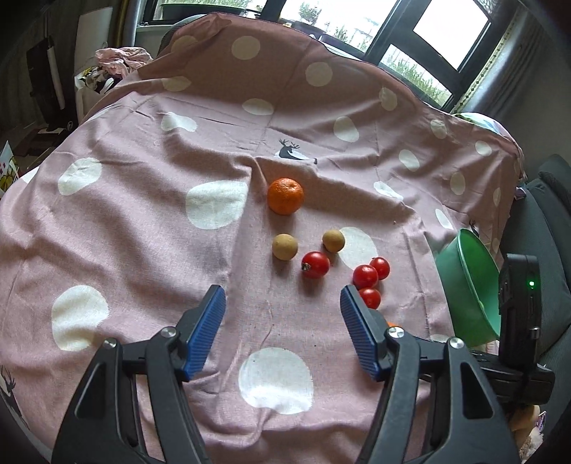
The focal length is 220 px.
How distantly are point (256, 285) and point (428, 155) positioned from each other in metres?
0.598

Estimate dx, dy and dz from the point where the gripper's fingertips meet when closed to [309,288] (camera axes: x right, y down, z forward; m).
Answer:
(0.023, 0.021, 0.088)

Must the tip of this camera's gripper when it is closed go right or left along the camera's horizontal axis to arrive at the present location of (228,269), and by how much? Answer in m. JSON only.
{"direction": "left", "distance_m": 0.045}

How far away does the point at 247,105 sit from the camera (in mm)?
399

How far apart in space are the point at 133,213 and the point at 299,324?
19.5cm

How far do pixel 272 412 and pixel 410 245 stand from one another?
284mm

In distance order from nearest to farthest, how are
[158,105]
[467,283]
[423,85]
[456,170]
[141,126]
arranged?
[467,283] → [141,126] → [158,105] → [456,170] → [423,85]

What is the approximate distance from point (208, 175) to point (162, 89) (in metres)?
0.306

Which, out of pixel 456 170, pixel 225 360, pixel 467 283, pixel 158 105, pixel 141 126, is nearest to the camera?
pixel 225 360

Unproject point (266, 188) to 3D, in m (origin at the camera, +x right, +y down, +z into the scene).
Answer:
(-0.025, -0.056, 0.266)

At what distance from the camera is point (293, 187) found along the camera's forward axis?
0.808ft

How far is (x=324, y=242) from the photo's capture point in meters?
0.249

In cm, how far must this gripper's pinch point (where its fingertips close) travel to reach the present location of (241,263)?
8.0

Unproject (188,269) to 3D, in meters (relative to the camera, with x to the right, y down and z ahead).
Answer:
(-0.080, 0.029, 0.164)

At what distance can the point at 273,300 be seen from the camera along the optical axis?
19.8 centimetres

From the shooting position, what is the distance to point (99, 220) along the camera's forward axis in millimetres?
163

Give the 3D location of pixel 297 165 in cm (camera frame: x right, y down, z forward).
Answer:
(1.4, -8.9, 27.7)

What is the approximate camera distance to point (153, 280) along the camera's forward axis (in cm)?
15.0

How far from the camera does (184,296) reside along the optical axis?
0.480 ft

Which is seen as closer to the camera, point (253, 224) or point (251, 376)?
point (251, 376)

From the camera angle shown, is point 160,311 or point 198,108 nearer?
point 160,311

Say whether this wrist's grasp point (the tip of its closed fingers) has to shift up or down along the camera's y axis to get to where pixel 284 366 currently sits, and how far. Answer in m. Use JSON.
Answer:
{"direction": "down", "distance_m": 0.079}

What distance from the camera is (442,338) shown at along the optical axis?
0.204 m

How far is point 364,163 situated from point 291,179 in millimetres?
208

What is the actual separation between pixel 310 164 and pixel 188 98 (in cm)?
29.7

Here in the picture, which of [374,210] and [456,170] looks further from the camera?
[456,170]

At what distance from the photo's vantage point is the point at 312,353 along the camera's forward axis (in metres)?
0.178
